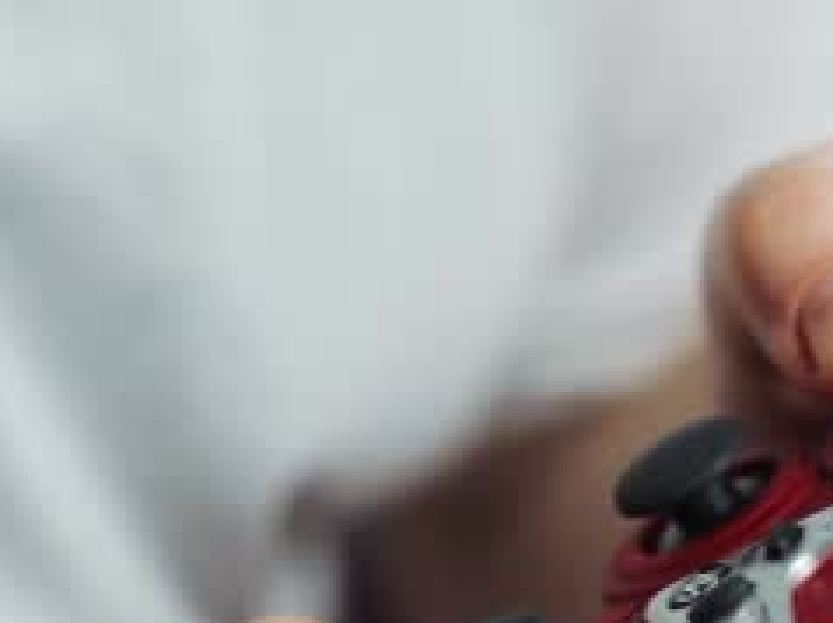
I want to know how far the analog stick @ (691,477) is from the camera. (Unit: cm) 45.3 centimetres, roughly.
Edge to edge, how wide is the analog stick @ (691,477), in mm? About 19 millimetres, judging by the image.
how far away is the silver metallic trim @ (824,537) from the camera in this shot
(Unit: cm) 41.7 centimetres from the camera.
